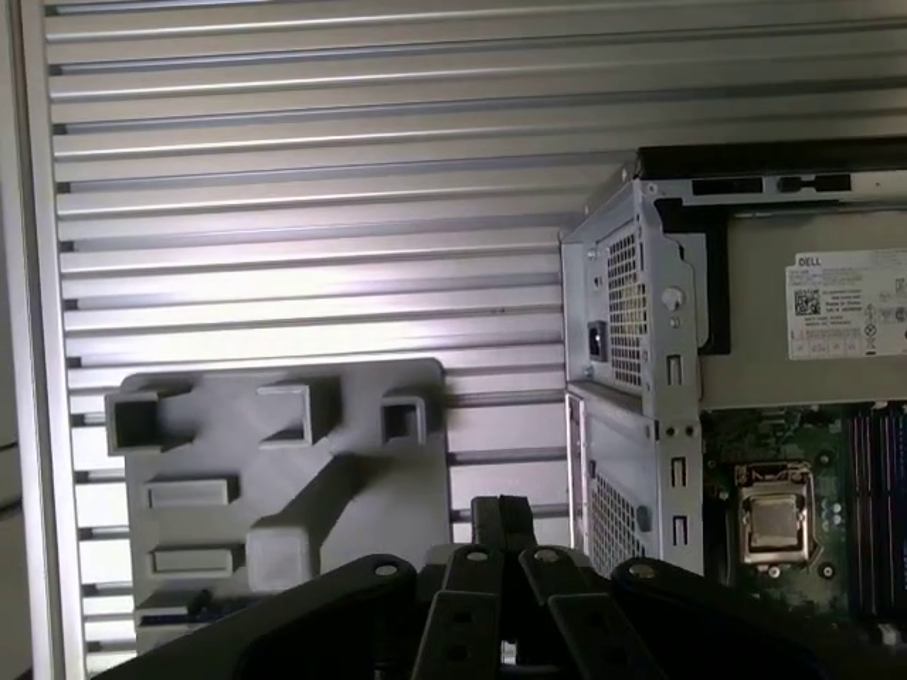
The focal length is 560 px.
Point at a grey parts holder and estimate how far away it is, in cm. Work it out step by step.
Location: (269, 478)
Edges: (129, 514), (446, 467)
Apparent span = sqrt((446 - 129)**2 + (514 - 467)**2) = 320 px
Physical span ~ 21.7 cm
Distance from the camera = focal length * physical span / apparent span = 560 * 21.7 / 320 = 38.0 cm
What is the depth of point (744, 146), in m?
0.21
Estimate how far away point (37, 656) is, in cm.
38.5
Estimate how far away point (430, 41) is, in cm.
37.0
